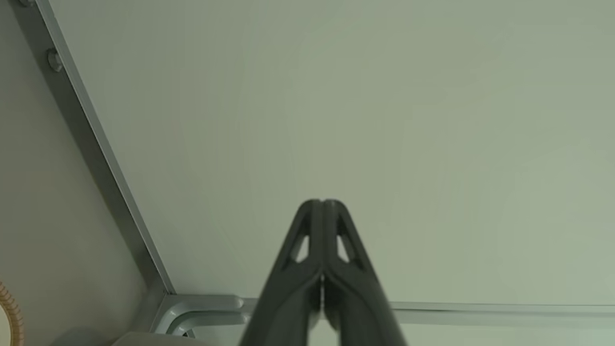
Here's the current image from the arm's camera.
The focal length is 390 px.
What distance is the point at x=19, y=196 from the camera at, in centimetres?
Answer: 57.8 cm
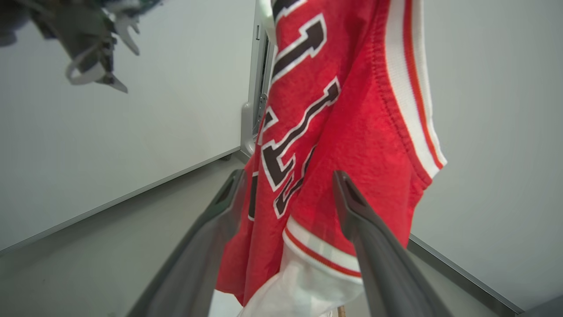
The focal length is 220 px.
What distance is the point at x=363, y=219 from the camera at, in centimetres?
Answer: 7.7 cm
